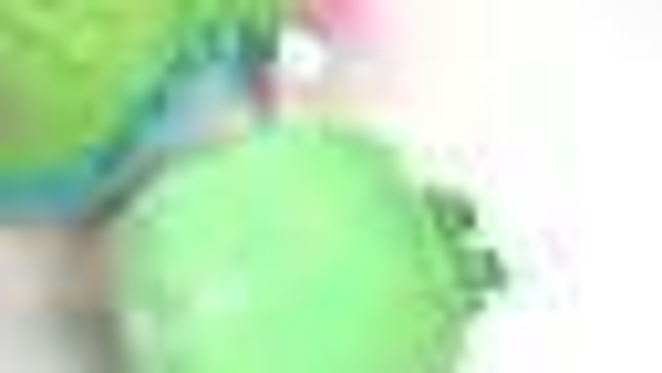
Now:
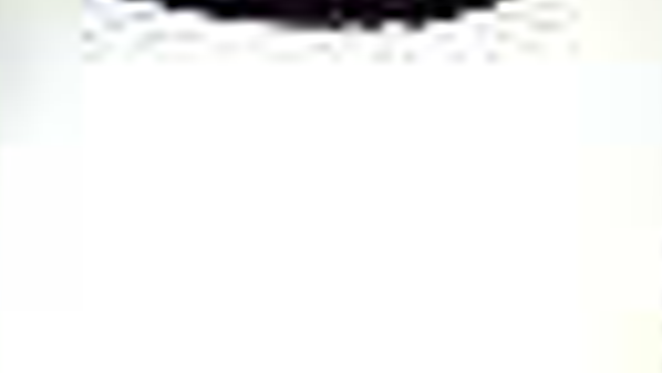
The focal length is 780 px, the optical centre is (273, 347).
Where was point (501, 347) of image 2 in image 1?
out of view
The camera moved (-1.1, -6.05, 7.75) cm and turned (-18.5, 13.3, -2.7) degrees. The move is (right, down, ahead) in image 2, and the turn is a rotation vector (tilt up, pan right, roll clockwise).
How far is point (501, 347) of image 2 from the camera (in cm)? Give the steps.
Same point in image 1: out of view, so can't triangulate
Estimated depth ≈ 35.7 cm
